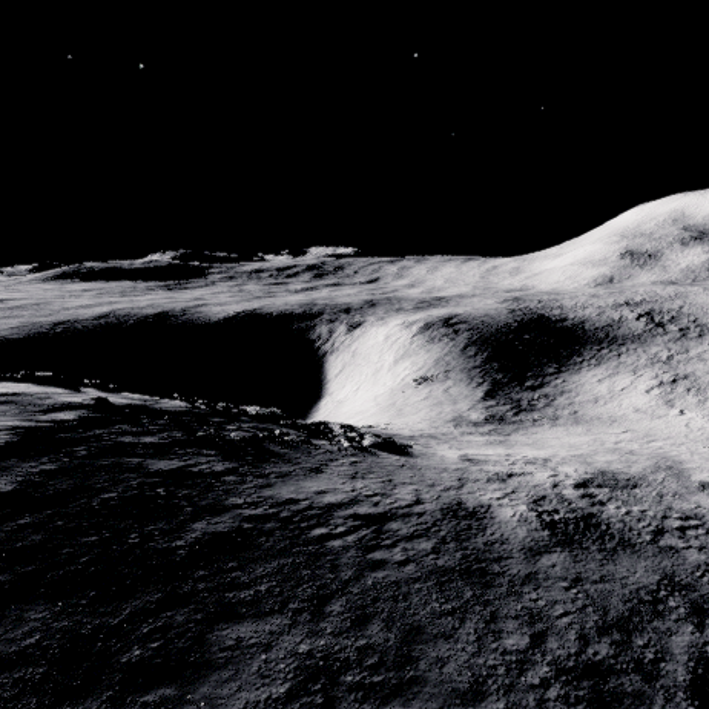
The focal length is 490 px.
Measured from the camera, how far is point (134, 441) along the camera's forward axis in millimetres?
19164

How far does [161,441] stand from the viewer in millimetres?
19667

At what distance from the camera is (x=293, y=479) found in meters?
17.9

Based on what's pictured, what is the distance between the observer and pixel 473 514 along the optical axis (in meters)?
16.9

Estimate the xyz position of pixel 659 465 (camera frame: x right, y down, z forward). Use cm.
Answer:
(1726, 639, 2633)

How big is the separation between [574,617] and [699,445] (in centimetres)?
3195

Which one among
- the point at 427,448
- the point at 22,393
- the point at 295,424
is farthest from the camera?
the point at 427,448

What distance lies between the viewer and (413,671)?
369 inches

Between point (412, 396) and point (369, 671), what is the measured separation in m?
55.3

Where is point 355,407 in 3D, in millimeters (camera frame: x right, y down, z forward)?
(256, 8030, 70778)

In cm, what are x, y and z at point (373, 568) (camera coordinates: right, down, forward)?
(53, 575, 1264)

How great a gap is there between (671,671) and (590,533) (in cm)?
639

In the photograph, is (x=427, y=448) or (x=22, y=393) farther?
(x=427, y=448)

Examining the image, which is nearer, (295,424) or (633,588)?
(633,588)

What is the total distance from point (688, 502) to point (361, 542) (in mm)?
15274

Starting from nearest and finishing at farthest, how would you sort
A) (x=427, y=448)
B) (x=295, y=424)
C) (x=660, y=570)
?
1. (x=660, y=570)
2. (x=295, y=424)
3. (x=427, y=448)

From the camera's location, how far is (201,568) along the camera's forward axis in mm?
11747

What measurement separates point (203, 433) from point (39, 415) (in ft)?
20.7

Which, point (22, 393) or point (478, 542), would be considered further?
point (22, 393)

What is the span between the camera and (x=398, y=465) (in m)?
22.0

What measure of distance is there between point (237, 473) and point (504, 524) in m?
9.57

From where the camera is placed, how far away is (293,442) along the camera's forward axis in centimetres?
2285

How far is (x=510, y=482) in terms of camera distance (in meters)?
21.4
